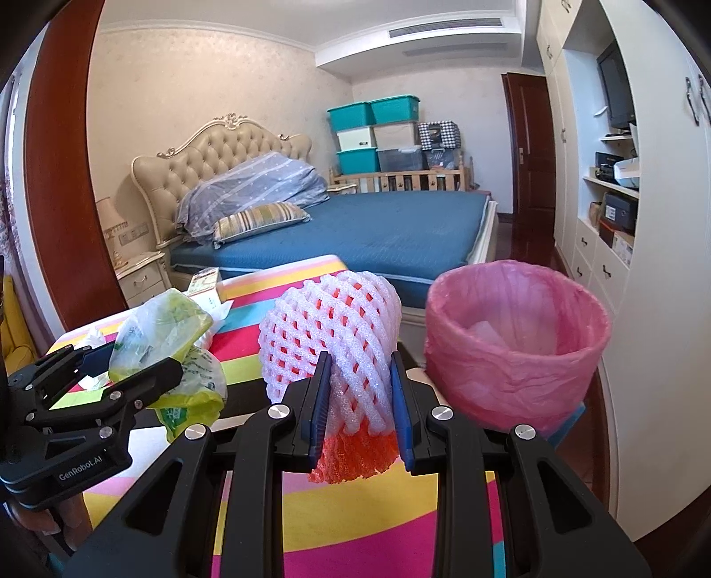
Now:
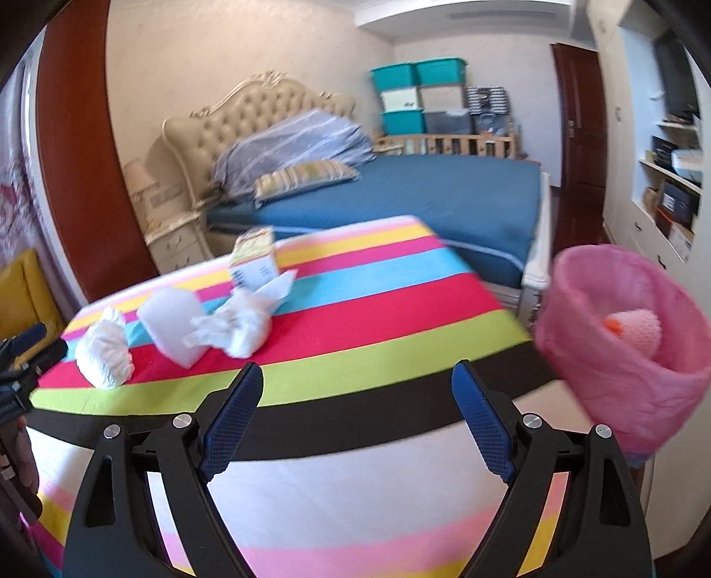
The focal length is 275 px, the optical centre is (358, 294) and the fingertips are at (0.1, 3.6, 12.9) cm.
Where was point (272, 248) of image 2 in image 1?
[217, 284]
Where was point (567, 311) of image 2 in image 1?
[431, 318]
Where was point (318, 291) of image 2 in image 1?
[249, 316]
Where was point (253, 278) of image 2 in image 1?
[203, 306]
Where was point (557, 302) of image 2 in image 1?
[428, 312]
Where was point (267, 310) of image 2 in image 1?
[211, 329]
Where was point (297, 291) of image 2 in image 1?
[235, 316]
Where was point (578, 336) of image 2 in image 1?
[436, 335]
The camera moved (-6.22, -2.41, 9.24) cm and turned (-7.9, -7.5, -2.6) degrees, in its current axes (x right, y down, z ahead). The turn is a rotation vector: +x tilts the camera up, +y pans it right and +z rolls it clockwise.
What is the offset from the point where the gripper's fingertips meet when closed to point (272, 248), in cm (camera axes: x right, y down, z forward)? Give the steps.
In image 1: (217, 284)
Lens distortion: too large to triangulate
Depth by eye ≈ 29.1 cm
Right of the camera ≈ -9.5 cm
Down from the camera ≈ -5.1 cm
From the fingertips = (right, down, depth) - fingertips = (-9.5, -5.1, 29.1) - (0.1, 3.6, 12.9) = (-9.6, -8.7, 16.2) cm
Between the fingers? no
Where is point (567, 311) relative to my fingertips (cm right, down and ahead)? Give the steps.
In image 1: (431, 318)
Lens distortion: too large to triangulate
Depth by eye ≈ 18.3 cm
Right of the camera ≈ 17.7 cm
Down from the camera ≈ 1.5 cm
From the fingertips = (right, down, depth) - fingertips = (17.7, 1.5, 18.3) - (0.1, 3.6, 12.9) = (17.6, -2.1, 5.4) cm
Between the fingers? no
